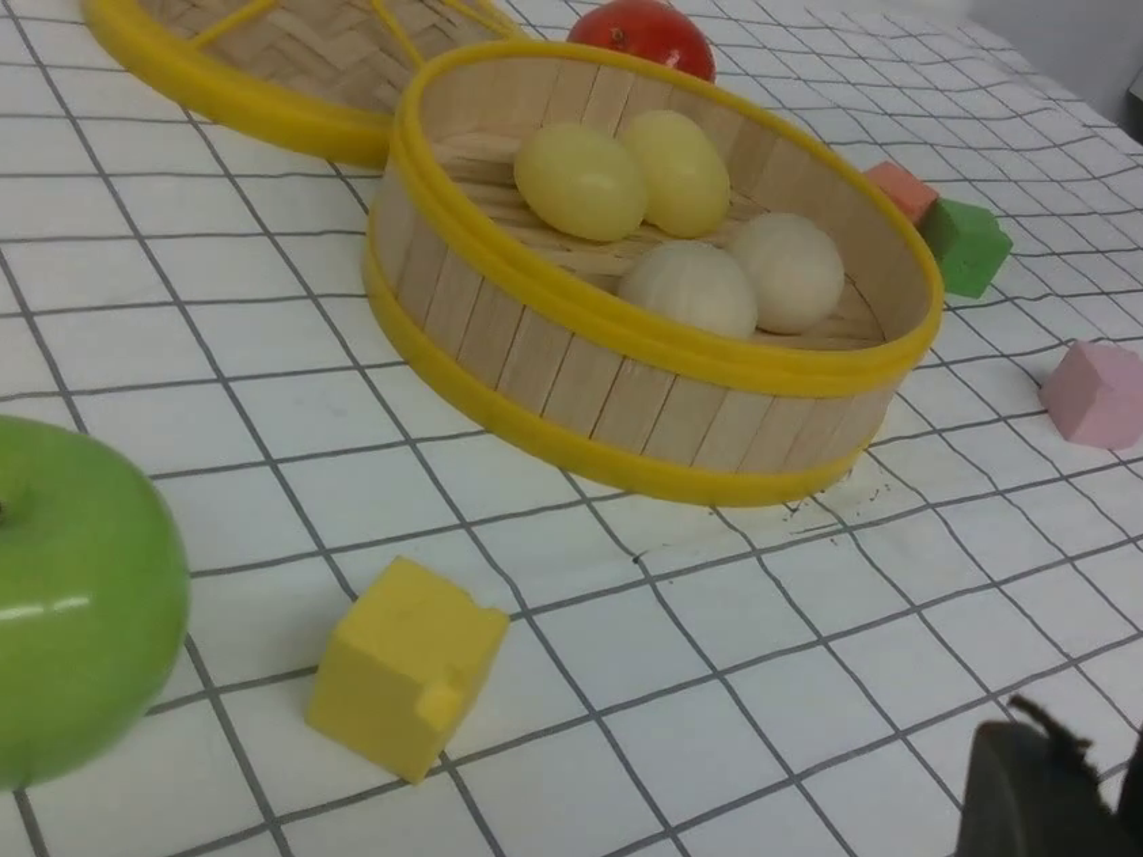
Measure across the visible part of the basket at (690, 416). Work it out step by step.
True size ~ 19.5 cm
Edge pixels: (388, 160), (890, 394)
Apparent size = sqrt((890 - 388)**2 + (394 - 160)**2) = 554 px
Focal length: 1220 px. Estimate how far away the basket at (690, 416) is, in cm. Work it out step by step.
Depth = focal length * true size / apparent size = 1220 * 19.5 / 554 = 42.9 cm
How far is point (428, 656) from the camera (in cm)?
29.8
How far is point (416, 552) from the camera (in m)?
0.37
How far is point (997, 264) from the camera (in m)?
0.62
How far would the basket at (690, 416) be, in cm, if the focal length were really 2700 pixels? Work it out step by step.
Depth = focal length * true size / apparent size = 2700 * 19.5 / 554 = 95.0 cm
